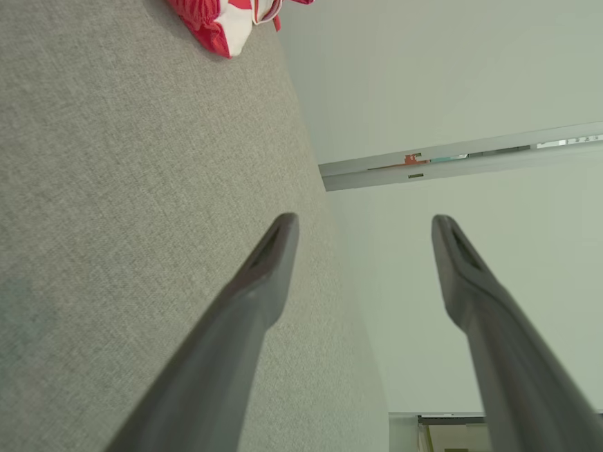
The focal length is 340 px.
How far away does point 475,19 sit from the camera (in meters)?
0.551

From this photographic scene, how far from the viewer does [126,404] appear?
0.571 ft

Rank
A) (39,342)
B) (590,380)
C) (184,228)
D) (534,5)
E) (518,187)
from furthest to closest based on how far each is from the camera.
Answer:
(590,380) > (518,187) > (534,5) > (184,228) > (39,342)

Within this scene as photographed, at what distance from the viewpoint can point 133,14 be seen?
0.614 ft

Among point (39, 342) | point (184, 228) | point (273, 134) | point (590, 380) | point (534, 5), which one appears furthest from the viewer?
point (590, 380)

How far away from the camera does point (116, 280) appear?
0.172 metres

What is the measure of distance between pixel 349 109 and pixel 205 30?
532mm

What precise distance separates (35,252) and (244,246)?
133mm

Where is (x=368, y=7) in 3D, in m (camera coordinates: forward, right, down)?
(0.590, 0.123, -0.408)

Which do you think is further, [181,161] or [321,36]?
[321,36]

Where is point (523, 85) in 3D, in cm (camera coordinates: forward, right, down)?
(58.9, 43.4, -27.8)

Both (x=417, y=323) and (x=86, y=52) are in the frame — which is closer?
(x=86, y=52)

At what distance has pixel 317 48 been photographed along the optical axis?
2.157 feet

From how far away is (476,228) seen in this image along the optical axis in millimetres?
794

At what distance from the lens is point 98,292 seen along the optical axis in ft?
0.539

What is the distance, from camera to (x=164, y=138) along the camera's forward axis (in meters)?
0.202

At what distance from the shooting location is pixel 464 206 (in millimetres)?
770

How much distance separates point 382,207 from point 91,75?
0.725 metres

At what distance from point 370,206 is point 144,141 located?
0.692m

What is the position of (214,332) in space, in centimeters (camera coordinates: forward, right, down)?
(7.1, -1.7, 2.1)

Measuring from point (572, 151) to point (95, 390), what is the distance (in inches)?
33.80

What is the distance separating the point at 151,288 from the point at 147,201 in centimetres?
4.5
